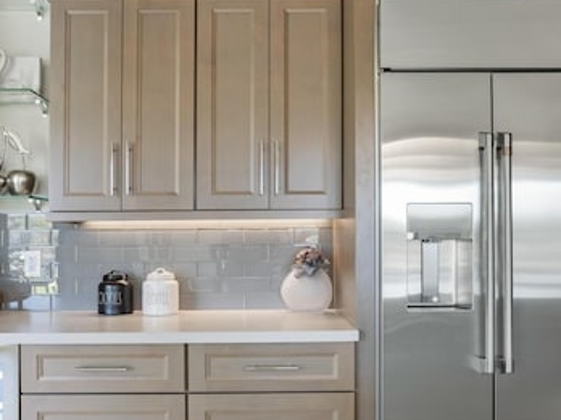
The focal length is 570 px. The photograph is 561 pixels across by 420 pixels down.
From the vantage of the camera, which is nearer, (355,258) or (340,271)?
(355,258)

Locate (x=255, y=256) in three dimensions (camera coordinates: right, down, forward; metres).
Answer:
(-0.13, 0.23, 2.83)

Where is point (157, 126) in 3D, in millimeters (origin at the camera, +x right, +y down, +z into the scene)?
(-536, -360, 2478)

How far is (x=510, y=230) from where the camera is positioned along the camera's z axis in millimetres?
2154

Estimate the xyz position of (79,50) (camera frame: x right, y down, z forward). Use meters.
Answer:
(-0.87, -0.68, 2.47)

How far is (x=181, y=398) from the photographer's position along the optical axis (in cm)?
208

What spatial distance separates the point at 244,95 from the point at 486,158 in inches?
40.1

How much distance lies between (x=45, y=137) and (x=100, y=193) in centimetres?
59

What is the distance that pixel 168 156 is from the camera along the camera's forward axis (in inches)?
97.5

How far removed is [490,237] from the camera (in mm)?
2117

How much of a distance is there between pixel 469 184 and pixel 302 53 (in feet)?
2.97

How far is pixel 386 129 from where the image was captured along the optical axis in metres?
2.16

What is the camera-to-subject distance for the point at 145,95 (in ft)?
8.14

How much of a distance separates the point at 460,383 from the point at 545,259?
1.84 ft

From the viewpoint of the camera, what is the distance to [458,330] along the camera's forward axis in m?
2.13

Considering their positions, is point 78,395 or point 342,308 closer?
point 78,395

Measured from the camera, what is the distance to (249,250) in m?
2.83

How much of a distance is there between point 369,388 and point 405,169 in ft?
2.72

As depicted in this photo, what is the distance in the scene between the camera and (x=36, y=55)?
2.81 meters

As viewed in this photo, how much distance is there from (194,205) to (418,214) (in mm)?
943

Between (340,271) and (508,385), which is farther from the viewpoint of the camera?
(340,271)
